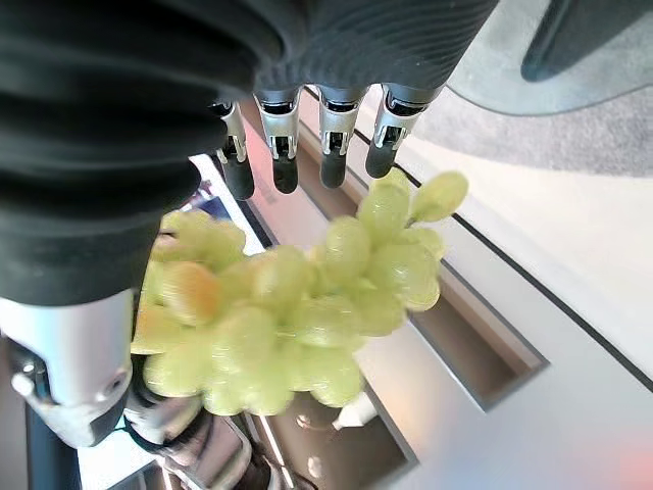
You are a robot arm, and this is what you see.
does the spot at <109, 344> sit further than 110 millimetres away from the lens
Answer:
No.
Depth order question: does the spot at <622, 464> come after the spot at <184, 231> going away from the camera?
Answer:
Yes.
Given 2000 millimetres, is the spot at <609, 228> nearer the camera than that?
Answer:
Yes.
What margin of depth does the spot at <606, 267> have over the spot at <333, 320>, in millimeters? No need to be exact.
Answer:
928 millimetres.
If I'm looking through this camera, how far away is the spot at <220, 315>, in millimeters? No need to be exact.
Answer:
130 millimetres.
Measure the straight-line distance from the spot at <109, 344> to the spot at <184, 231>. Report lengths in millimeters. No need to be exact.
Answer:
93 millimetres.
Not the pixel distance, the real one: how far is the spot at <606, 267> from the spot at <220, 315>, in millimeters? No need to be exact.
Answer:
1357 millimetres.
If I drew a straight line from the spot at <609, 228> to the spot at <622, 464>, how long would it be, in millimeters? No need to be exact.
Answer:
721 millimetres.
